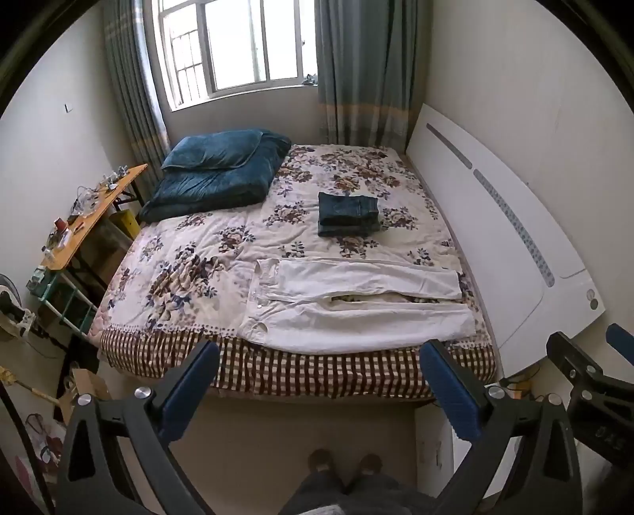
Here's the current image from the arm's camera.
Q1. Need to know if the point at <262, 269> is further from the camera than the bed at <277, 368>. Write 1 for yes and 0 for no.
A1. 1

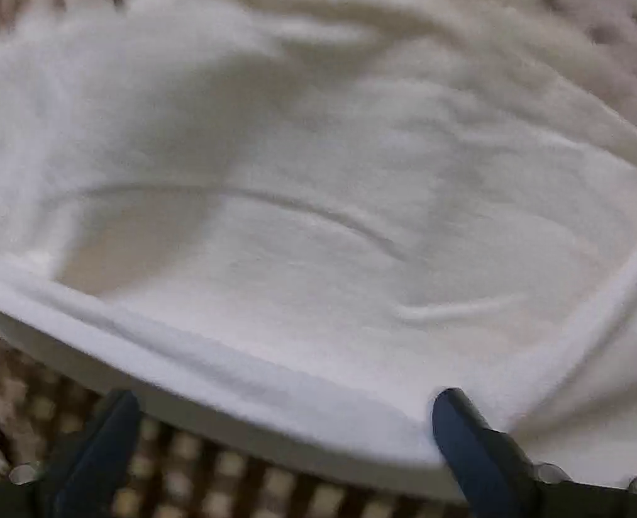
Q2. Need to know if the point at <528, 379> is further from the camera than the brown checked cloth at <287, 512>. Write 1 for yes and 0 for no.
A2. 0

